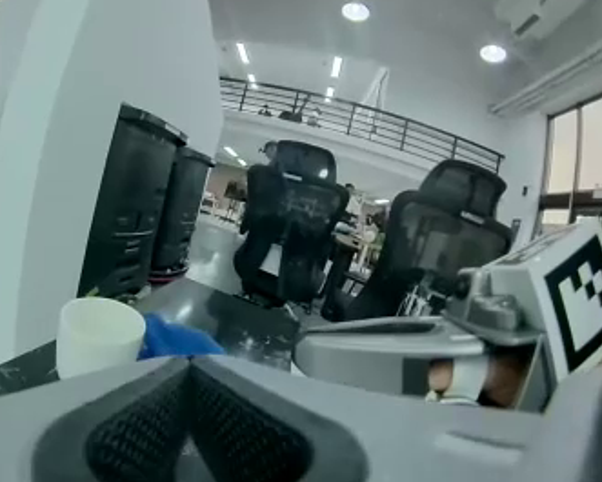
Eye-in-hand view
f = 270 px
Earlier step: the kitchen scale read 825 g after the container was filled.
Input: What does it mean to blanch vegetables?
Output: Boil them briefly, then cool them in ice water.
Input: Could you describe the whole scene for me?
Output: This is a wide-angle view of a bright, white-walled indoor space with a railed upper level and a window on the right. Two black mesh office chairs stand beyond a dark table, where a pale cup sits beside something blue. Parts of gripper equipment fill the foreground, including a block with a black-and-white marker.
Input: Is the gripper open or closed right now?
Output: The two dark textured fingers at the bottom look spread apart in a V shape, so it seems to be open.
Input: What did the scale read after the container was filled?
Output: 825 g
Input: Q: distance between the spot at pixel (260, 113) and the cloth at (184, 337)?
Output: 6.83 m
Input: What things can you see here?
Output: I can see a pale cup, something blue and crumpled, a dark table, two office chairs, tall dark bins or cases, a railing, ceiling lights and part of a gripper device with a black-and-white marker.
